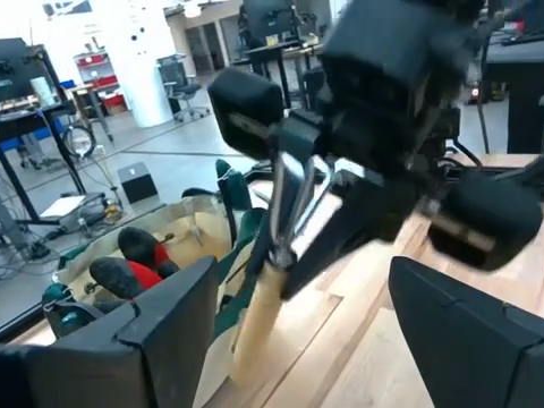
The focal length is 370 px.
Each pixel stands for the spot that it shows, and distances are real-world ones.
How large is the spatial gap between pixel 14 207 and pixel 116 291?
3.93 m

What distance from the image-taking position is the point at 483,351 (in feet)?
0.22

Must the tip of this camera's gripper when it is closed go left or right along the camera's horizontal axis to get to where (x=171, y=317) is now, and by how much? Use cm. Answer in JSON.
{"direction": "left", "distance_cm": 2.9}

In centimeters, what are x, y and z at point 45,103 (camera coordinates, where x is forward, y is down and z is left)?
(303.9, -83.6, 188.5)

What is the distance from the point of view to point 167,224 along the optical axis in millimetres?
399

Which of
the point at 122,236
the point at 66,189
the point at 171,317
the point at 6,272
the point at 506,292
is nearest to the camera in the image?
the point at 171,317

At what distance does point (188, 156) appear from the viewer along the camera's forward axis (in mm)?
4309

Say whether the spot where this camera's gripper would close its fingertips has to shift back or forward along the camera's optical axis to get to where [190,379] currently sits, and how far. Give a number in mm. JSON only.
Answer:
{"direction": "back", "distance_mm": 25}

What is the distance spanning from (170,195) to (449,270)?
3042mm

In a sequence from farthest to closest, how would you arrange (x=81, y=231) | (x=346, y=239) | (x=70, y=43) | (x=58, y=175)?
(x=70, y=43) → (x=58, y=175) → (x=81, y=231) → (x=346, y=239)

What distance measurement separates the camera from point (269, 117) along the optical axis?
209 mm

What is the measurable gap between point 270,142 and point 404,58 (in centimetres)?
7.7

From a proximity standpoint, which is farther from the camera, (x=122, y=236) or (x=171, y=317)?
(x=122, y=236)

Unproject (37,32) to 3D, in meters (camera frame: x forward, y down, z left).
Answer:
(4.878, -2.299, 3.134)

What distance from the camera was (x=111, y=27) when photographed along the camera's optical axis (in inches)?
214.71

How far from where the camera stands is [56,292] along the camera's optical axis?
0.25 metres

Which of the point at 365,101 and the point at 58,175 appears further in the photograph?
the point at 58,175

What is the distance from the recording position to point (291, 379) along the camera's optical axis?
1.095 ft

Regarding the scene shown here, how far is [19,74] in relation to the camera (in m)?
2.89

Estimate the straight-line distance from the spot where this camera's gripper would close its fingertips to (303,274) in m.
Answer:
0.08

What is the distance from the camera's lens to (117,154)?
5004 millimetres

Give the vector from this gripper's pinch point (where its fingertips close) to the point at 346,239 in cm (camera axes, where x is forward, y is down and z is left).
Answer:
(8.3, -0.1, -2.9)

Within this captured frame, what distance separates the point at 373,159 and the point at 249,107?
0.07m

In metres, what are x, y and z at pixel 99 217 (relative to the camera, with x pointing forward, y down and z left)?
(3.356, 0.120, 1.588)

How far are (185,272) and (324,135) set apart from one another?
0.406ft

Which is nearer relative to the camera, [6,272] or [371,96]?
[371,96]

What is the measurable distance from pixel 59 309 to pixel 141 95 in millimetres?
6262
